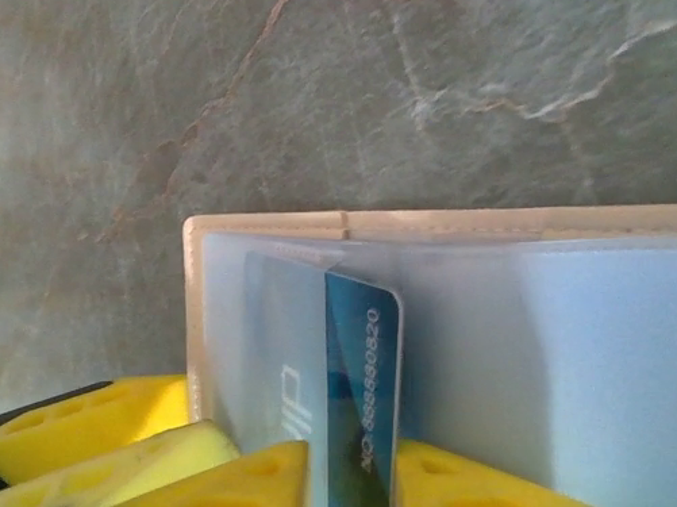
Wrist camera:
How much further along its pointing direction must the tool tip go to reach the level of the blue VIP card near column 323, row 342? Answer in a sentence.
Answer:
Measured along the approach axis, the fingertips are short of the blue VIP card near column 323, row 342 by 17 millimeters.
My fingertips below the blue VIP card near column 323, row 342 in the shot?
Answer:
Yes.
